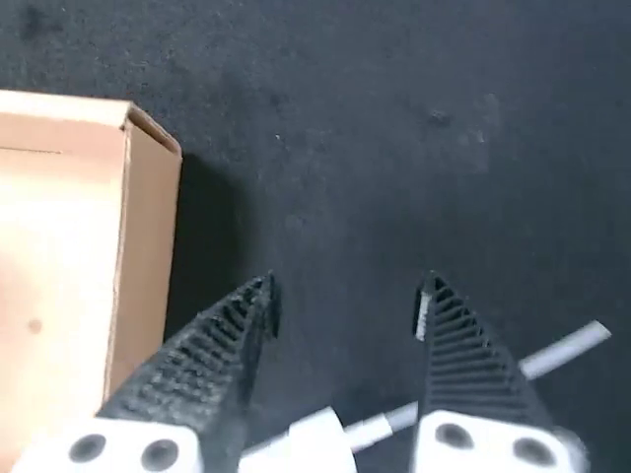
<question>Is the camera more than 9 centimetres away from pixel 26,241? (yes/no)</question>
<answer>Yes.</answer>
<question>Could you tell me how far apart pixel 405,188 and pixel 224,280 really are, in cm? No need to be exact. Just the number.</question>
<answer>8</answer>
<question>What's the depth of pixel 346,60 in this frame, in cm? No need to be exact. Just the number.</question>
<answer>18</answer>
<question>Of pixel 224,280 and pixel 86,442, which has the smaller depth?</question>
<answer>pixel 86,442</answer>
